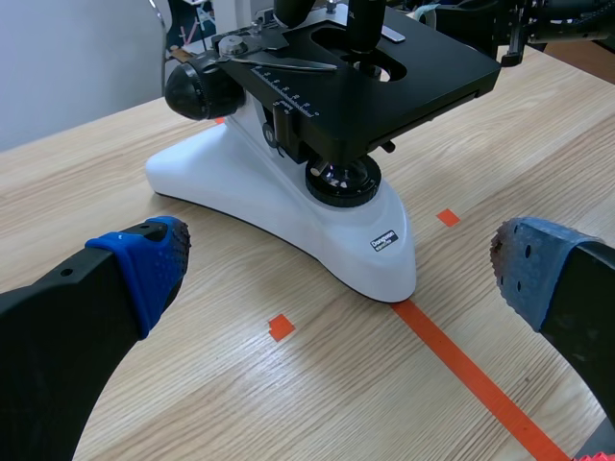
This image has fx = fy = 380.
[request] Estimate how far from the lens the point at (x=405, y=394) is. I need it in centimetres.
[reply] Roughly 28.8 cm from the viewpoint.
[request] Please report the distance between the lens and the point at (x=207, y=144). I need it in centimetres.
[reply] I'd estimate 38.5 cm.
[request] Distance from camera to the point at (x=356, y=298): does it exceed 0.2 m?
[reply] Yes.
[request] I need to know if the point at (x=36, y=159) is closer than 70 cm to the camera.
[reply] Yes.
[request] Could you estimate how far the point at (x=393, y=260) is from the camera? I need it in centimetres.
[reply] Somewhere near 30.6 cm.
